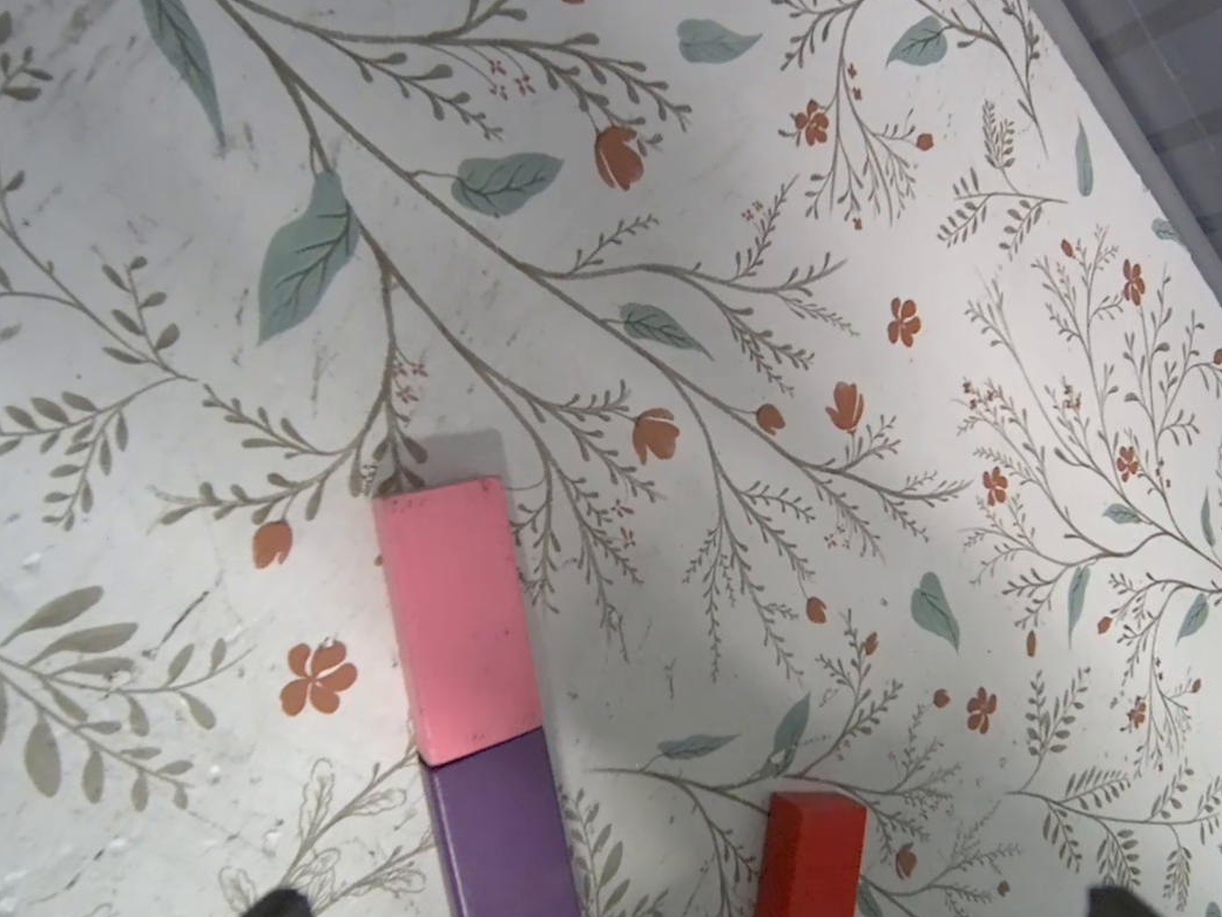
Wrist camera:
> Which is nearest the camera out of the purple block seen at (493, 795) and the red block seen at (814, 844)?
Closer: the purple block
> What's your best estimate of how long the pink block seen at (446, 531) is in centimetres?
Around 5.9 centimetres, longest side.
> open gripper how much for the pink block seen at (446, 531) in centimetres?
My estimate is 2.9 centimetres.
> What's the 3D distance the pink block seen at (446, 531) to the red block seen at (814, 844) in centimetres?
It's about 14.4 centimetres.
